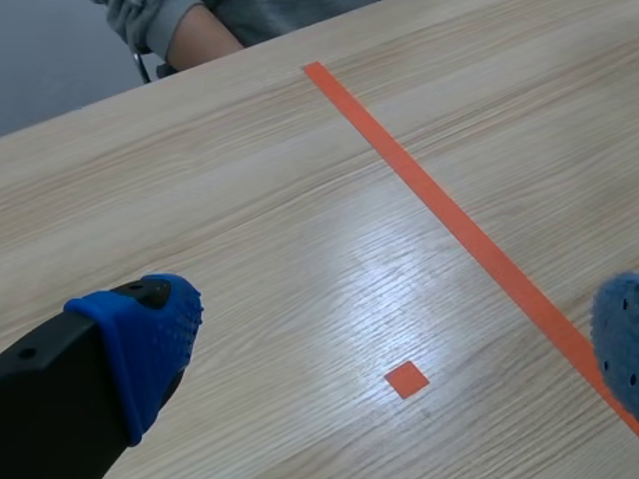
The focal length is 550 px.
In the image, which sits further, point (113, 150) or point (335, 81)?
point (335, 81)

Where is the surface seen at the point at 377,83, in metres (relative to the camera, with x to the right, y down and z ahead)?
(0.055, -0.145, 0.519)

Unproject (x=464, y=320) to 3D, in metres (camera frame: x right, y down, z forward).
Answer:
(0.095, 0.053, 0.350)

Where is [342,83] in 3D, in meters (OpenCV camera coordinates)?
(0.022, -0.146, 0.524)

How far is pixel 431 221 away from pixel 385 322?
0.310 ft

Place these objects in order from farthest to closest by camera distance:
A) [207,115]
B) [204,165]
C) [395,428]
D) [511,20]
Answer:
1. [511,20]
2. [207,115]
3. [204,165]
4. [395,428]

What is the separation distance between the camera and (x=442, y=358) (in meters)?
0.33

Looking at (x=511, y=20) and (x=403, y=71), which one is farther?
(x=511, y=20)

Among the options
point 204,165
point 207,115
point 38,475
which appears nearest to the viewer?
point 38,475

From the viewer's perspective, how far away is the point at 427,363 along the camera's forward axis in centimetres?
33.3

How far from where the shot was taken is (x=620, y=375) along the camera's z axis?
0.10m

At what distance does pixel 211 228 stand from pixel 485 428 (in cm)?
24.5

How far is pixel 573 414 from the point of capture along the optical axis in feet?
0.99

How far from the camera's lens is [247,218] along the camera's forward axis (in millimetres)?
427

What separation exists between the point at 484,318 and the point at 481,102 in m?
0.23

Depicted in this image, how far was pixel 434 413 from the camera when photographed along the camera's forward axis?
0.31m

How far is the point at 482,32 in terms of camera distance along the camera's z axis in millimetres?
560

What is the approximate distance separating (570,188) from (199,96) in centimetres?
34.2

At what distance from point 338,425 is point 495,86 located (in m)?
0.35

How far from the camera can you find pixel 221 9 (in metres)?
0.75

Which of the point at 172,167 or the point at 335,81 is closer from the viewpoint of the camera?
the point at 172,167

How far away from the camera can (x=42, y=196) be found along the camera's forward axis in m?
0.47

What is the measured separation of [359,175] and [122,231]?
0.19m
